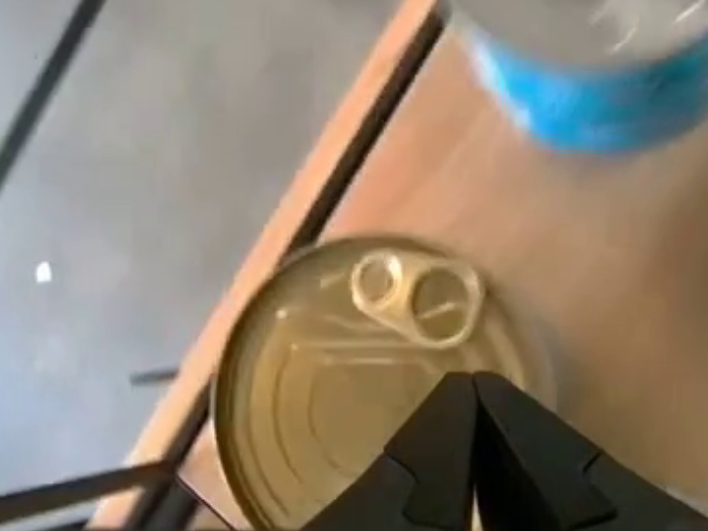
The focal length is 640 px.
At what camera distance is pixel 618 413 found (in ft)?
0.587

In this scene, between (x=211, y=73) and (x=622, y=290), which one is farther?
(x=211, y=73)

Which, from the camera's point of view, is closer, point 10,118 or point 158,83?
point 158,83

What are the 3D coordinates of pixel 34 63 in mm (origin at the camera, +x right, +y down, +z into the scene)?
(-521, -330, 1115)

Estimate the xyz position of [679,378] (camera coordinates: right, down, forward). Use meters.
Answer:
(0.094, 0.032, 0.174)

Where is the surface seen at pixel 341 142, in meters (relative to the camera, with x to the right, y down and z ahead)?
(-0.004, -0.044, 0.232)

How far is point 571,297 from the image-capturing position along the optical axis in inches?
7.47

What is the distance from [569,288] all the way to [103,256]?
0.938 m

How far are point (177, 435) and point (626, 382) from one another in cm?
16.1

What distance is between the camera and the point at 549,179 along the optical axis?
197mm

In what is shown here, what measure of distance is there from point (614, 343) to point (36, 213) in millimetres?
1074

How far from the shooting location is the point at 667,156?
183mm

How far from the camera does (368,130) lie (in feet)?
0.752

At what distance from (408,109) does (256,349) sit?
0.107 meters

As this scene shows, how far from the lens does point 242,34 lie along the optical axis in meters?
0.962

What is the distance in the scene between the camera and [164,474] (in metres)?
0.238

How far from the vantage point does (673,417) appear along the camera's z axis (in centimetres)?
17.3

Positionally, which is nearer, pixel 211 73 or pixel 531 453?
pixel 531 453

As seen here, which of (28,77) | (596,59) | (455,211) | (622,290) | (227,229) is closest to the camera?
(596,59)

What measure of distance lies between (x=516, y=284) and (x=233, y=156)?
79.7cm

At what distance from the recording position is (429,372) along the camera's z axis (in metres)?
0.139

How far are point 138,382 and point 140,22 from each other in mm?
555

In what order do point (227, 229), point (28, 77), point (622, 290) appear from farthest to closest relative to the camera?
point (28, 77)
point (227, 229)
point (622, 290)
